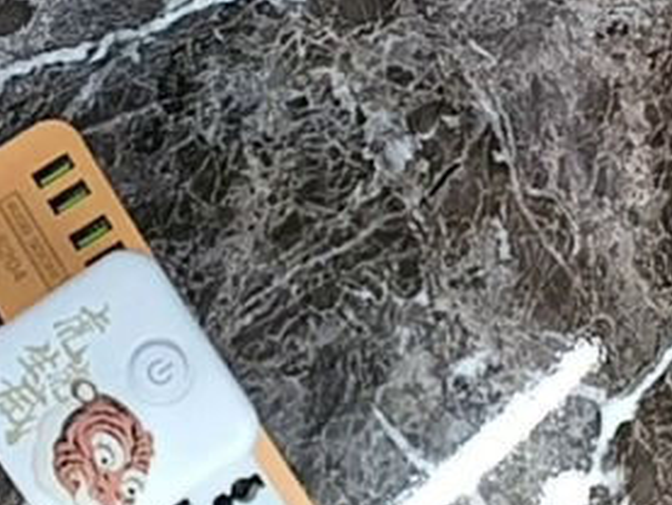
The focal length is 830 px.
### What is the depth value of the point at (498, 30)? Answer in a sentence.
It's about 30.7 cm away.

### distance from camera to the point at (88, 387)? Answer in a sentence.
It's about 17.9 cm away.

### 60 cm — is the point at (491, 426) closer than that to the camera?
yes

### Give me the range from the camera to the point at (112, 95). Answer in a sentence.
That's 27.2 cm.

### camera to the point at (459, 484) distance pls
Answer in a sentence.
It's about 29.6 cm away.

